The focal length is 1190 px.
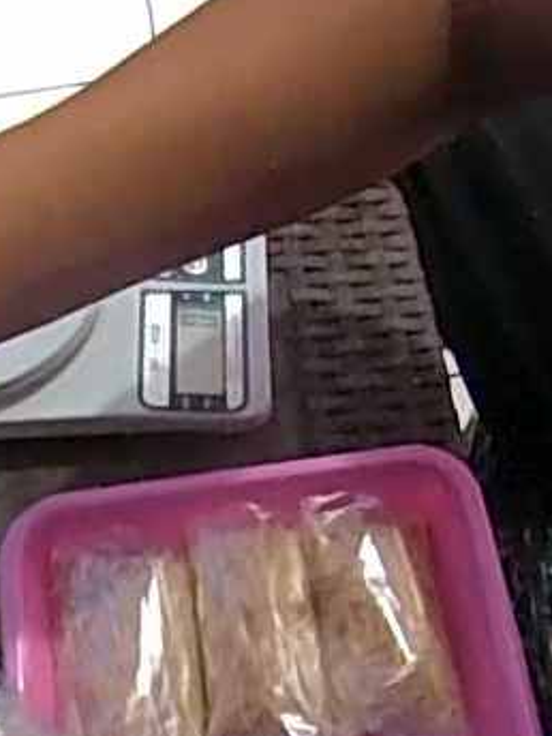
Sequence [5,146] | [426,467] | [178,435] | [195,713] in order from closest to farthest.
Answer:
[5,146] → [195,713] → [426,467] → [178,435]

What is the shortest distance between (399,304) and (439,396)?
0.048 metres

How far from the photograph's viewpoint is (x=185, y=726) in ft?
1.293

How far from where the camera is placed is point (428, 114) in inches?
14.85

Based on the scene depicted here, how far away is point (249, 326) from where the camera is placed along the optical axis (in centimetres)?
50.1

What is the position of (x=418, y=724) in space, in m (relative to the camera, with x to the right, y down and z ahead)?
(0.049, 0.122, 0.398)

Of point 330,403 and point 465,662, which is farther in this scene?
point 330,403

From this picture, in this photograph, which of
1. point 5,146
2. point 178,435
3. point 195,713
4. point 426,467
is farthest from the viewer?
point 178,435

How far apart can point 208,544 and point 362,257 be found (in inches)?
6.37

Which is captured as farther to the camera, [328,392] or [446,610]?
[328,392]

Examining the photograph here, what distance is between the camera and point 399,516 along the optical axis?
43.9 cm

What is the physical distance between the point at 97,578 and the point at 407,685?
0.387 ft

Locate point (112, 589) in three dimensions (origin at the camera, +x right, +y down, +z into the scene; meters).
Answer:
(-0.059, 0.080, 0.425)

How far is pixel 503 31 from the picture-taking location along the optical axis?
369 millimetres

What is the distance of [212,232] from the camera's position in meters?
0.361

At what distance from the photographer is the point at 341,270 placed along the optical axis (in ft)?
1.734

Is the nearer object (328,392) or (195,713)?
(195,713)

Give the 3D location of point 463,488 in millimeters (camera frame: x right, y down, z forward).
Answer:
(70, 45, 442)

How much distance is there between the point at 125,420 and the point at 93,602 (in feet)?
0.262

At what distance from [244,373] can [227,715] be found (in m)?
0.149

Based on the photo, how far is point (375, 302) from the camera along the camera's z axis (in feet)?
1.704

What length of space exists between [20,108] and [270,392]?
805mm

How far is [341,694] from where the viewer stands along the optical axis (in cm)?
40.1
